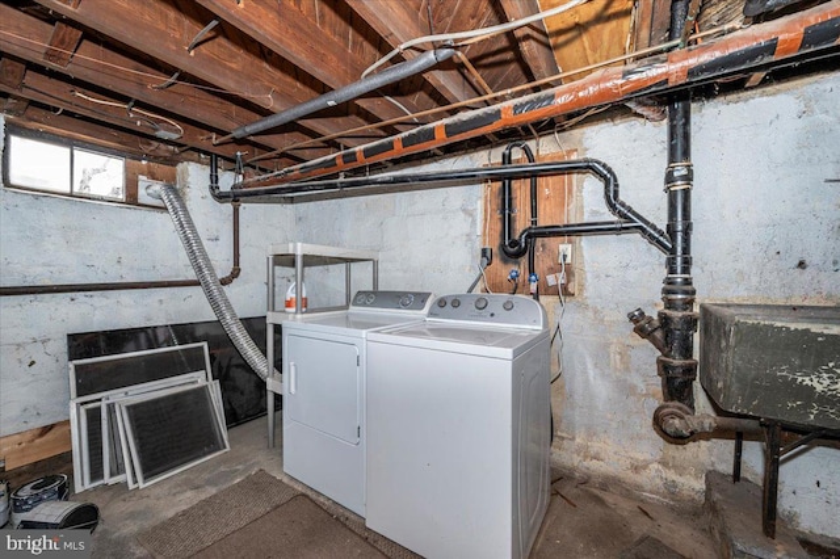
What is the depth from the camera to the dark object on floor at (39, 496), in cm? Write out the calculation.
Edge pixels: (11, 509), (68, 479)
True size parallel to the image plane ≈ 32.6 cm
Size in pixels = √((68 - 11)² + (509 - 479)²) = 64 px
Focal length ≈ 340 px
Distance from the camera = focal length · true size / size in pixels = 340 · 32.6 / 64 = 173.2 cm
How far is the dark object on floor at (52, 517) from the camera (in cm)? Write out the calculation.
Edge pixels: (20, 516), (100, 518)
True size parallel to the image plane ≈ 37.6 cm
Size in pixels = √((100 - 20)² + (518 - 516)²) = 80 px
Distance from the camera = focal length · true size / size in pixels = 340 · 37.6 / 80 = 159.8 cm
